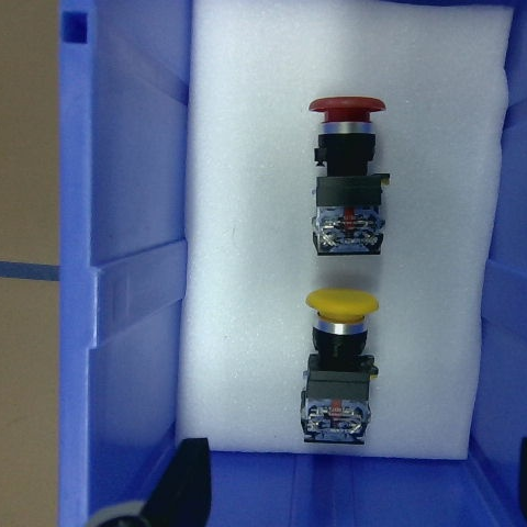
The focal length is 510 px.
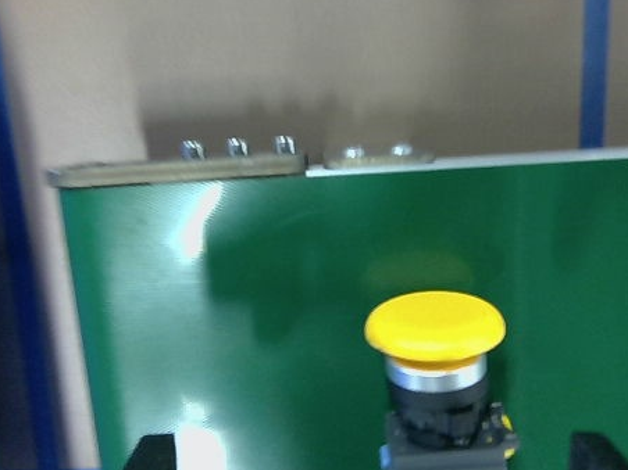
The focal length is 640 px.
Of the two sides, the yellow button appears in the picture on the right.
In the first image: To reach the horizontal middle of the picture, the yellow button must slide left.
